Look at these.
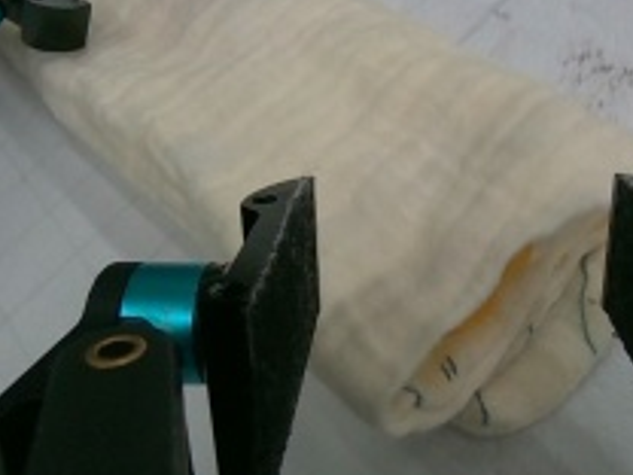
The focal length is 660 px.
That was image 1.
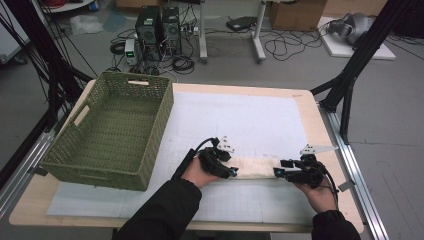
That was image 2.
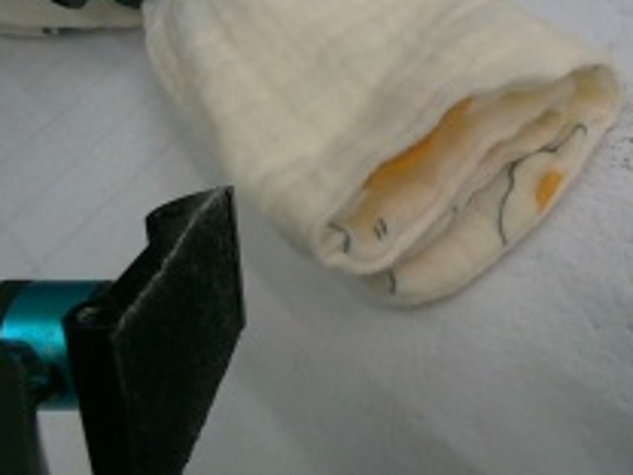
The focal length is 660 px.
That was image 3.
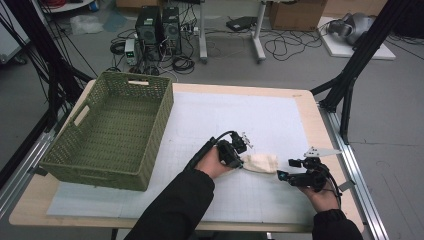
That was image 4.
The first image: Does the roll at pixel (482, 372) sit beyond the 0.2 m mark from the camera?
nope

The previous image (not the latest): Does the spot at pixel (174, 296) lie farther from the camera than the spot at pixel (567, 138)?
nope

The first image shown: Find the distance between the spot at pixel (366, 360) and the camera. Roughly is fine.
0.10 m

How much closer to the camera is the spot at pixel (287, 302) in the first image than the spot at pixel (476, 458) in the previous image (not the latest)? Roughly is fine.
0.03 m

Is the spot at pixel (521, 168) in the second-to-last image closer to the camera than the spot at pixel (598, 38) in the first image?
yep

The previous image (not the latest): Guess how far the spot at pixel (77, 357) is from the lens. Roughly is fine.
0.07 m

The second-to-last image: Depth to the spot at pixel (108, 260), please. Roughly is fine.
0.16 m

